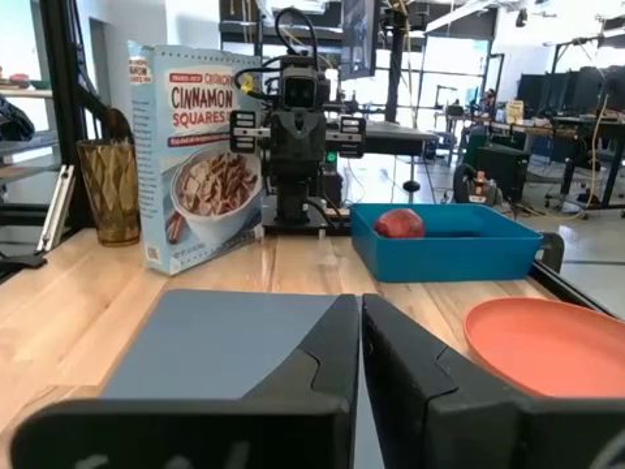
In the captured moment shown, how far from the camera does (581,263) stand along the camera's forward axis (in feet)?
9.884

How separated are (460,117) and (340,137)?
462.2 centimetres

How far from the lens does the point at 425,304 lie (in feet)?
1.732

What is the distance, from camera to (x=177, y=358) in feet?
1.307

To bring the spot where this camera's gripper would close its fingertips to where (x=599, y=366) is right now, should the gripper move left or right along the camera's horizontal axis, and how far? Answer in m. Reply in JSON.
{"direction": "right", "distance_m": 0.276}

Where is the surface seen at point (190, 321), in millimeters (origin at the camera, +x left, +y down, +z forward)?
(133, 95, 464)

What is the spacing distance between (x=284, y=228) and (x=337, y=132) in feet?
0.738

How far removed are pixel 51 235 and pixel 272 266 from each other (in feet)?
1.137

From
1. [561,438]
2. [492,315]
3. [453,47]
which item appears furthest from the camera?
[453,47]

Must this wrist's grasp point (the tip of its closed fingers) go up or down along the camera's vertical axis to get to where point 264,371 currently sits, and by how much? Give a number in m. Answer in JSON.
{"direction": "down", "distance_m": 0.106}

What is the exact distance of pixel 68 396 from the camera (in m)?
0.346

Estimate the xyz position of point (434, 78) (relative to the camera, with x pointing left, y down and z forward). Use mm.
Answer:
(-1411, -1798, 4816)

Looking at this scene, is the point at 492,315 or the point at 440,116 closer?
the point at 492,315

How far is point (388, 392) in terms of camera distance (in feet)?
0.255

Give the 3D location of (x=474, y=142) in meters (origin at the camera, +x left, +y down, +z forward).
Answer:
(-1.807, -1.022, 4.623)

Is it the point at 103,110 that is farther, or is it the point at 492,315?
the point at 103,110

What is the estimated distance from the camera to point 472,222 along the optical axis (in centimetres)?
76.4

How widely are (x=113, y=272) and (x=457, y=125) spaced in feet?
16.017

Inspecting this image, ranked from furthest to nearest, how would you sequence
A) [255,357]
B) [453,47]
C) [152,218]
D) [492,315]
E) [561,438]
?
[453,47] > [152,218] > [492,315] > [255,357] > [561,438]

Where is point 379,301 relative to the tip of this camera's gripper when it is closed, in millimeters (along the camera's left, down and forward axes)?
(-3, -3, -9)

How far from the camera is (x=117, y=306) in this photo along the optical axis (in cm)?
49.1

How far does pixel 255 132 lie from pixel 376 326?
528mm

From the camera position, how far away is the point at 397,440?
0.241ft

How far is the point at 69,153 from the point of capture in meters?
0.697

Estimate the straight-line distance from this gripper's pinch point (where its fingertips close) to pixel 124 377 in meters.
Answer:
0.335

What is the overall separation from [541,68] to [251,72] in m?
5.294

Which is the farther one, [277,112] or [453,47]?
[453,47]
